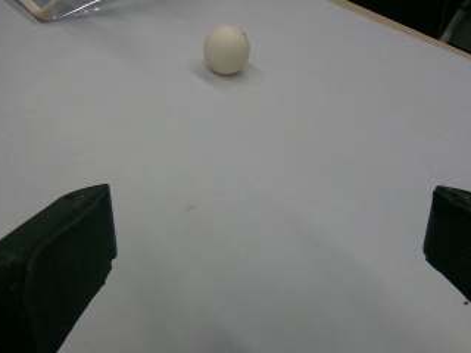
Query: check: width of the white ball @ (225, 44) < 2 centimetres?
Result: No.
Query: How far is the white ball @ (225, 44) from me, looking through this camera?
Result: 25.9 centimetres.
